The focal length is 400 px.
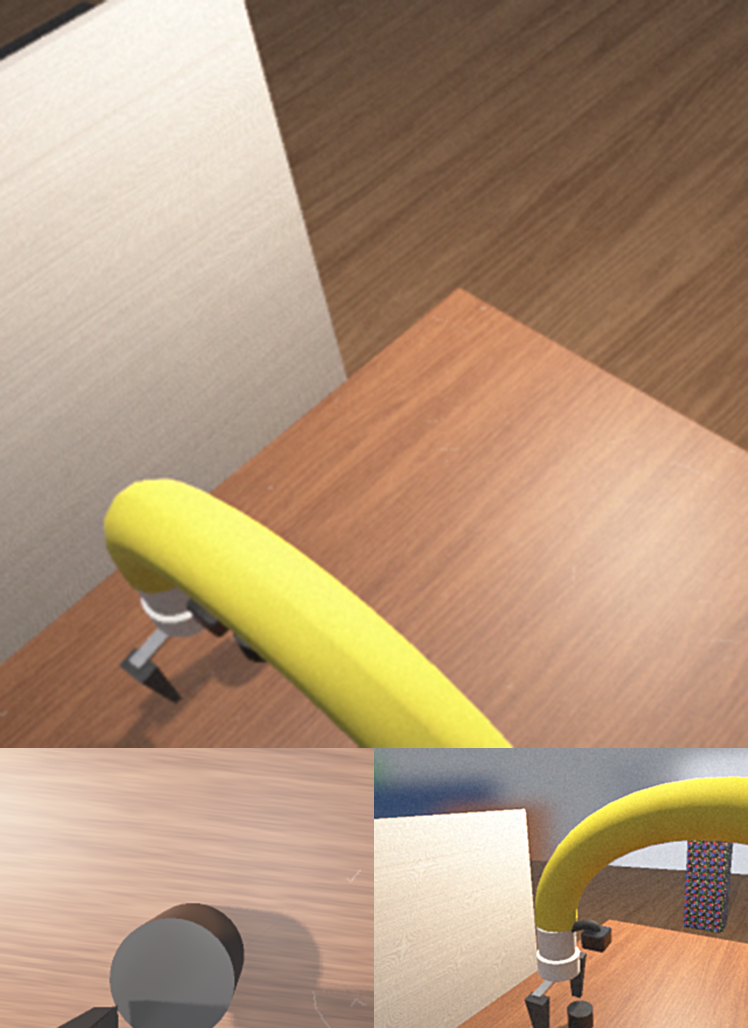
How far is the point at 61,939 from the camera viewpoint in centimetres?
19.4

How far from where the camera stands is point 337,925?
16.3 cm

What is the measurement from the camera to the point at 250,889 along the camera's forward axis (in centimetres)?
17.0

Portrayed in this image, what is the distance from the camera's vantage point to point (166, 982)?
15.0 cm

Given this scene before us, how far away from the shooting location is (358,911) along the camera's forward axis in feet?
0.524

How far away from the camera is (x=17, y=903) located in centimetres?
19.6

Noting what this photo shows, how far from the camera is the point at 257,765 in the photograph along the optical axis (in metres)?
0.162
